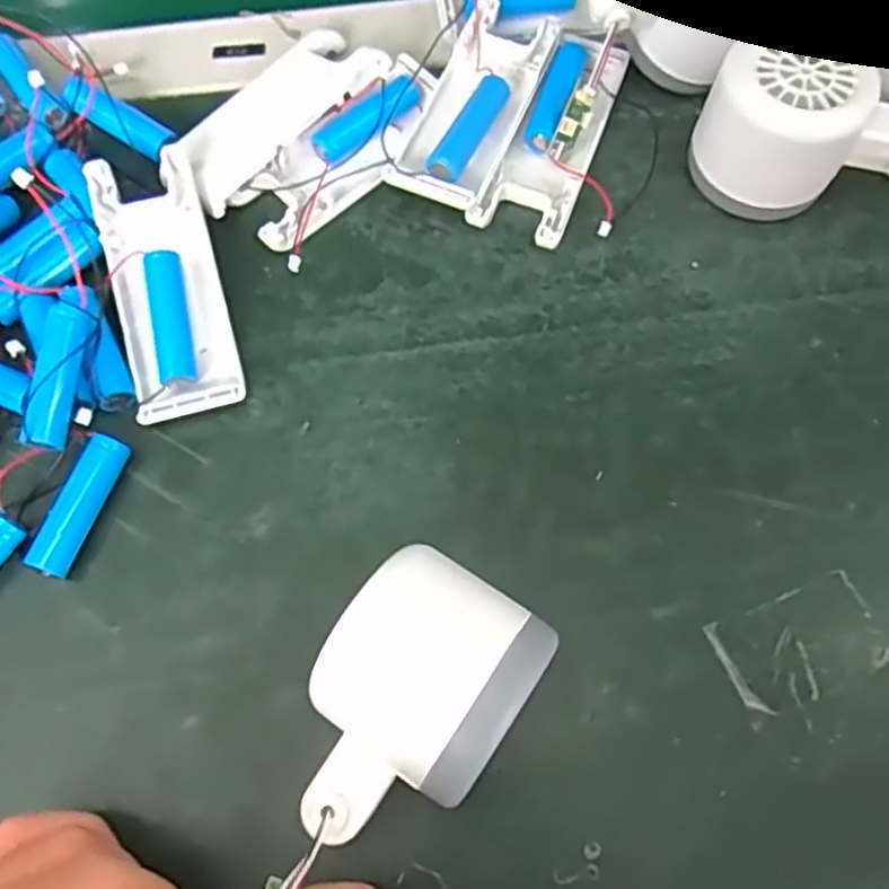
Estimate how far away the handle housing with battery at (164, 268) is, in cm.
30.8
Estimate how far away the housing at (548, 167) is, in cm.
33.8
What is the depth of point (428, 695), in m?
0.212
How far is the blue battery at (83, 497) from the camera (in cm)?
28.5
